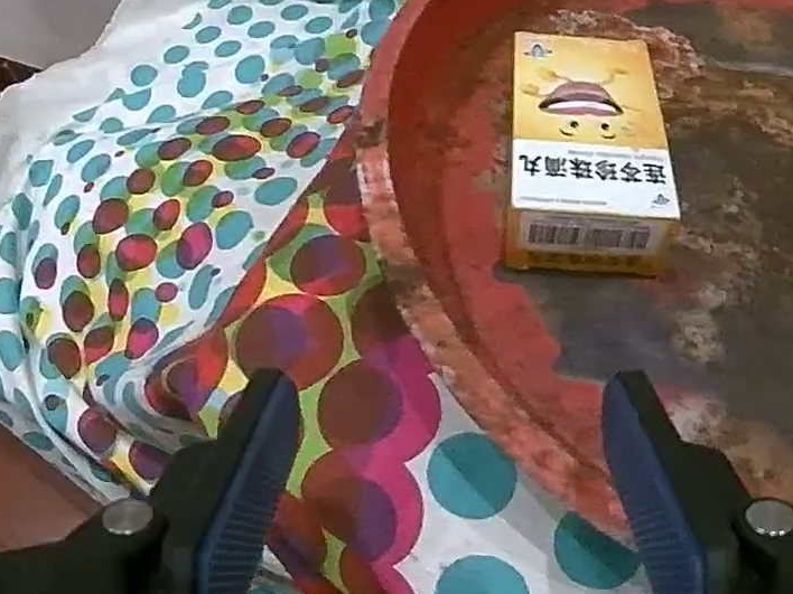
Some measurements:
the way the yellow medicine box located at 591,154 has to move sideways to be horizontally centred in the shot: left.
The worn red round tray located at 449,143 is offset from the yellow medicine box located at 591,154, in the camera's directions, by 4.4 centimetres left, 0.7 centimetres up and 4.6 centimetres forward.
